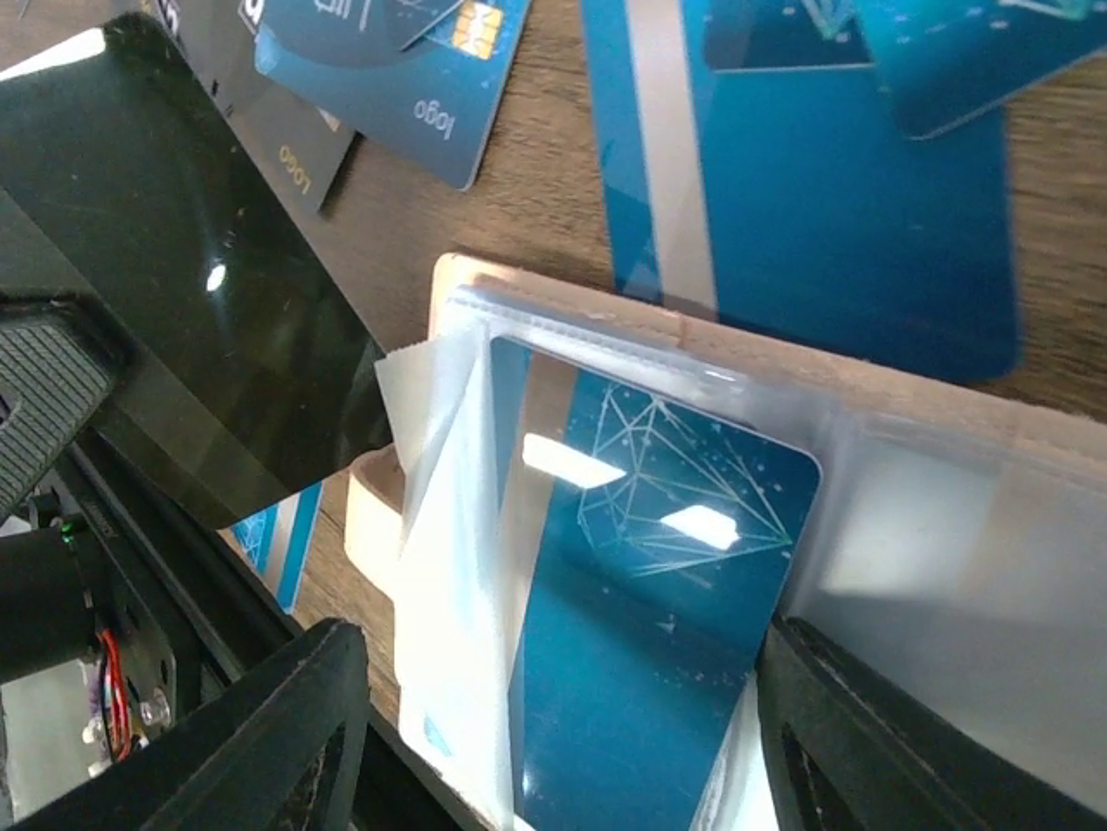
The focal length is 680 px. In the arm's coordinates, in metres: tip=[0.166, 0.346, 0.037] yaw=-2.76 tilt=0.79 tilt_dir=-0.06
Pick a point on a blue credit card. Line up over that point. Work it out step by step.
Blue credit card: at (774, 208)
Where the gripper would land: (613, 631)
Gap right in the picture ≈ 0.019 m
Gap up in the picture ≈ 0.061 m
Picture right, in the arm's axes = (cos(yaw), sin(yaw)) = (cos(-2.76), sin(-2.76)) = (-0.928, -0.372)
Picture up, in the arm's axes = (-sin(yaw), cos(yaw)) = (0.372, -0.928)
Move = gap right × picture right + gap up × picture up = 0.019 × (-0.928, -0.372) + 0.061 × (0.372, -0.928) = (0.005, -0.064) m
New position = tip + move = (0.166, 0.346) + (0.005, -0.064) = (0.171, 0.282) m
Distance to move = √(0.005² + (-0.064)²) = 0.064 m
Already lined up (within 0.02 m)? 0.064 ≥ 0.02, so no
